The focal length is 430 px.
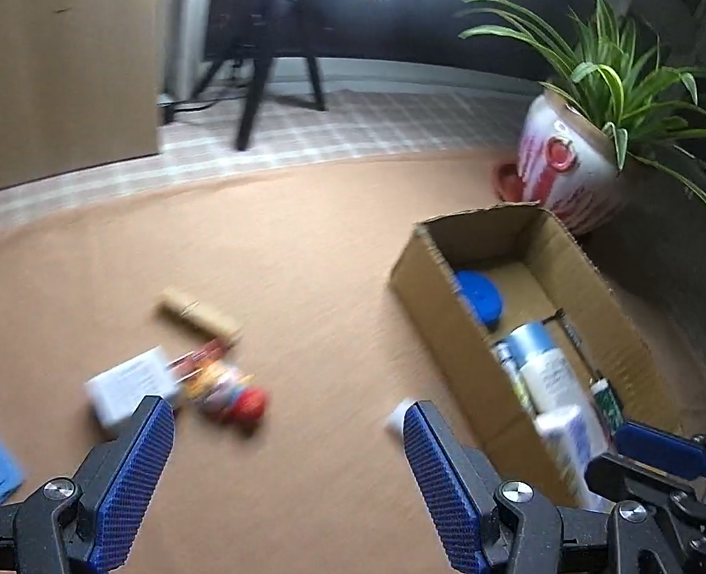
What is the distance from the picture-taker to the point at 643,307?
1.519 feet

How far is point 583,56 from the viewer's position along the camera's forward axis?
0.351 meters

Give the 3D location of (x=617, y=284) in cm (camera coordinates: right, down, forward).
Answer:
(33.8, -0.4, 46.9)

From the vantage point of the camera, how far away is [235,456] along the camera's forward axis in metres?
0.230

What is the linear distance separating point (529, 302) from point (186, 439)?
312mm

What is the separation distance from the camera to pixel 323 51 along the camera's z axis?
0.540 meters

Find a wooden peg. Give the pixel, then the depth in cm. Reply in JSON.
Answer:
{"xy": [200, 318], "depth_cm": 26.4}

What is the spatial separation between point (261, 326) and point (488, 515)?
0.771ft

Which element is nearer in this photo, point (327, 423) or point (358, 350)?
point (327, 423)

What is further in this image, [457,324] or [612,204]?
[612,204]

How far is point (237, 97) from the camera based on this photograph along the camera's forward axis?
466 mm

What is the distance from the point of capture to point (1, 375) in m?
0.201

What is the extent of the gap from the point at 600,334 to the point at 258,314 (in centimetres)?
30.2

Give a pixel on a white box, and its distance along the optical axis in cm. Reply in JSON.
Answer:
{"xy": [130, 390], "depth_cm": 21.0}

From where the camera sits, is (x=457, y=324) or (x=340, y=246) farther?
(x=340, y=246)

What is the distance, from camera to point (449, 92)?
0.655 meters

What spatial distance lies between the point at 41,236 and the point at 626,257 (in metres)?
0.682

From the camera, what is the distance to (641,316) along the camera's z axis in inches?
17.66

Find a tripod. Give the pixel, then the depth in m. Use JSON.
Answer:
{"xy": [261, 73], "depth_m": 0.371}

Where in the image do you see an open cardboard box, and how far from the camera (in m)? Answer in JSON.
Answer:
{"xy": [454, 303], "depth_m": 0.277}

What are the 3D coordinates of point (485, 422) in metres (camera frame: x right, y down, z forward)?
(0.093, 0.092, 0.276)

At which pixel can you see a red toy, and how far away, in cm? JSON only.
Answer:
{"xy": [242, 404], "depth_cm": 23.7}
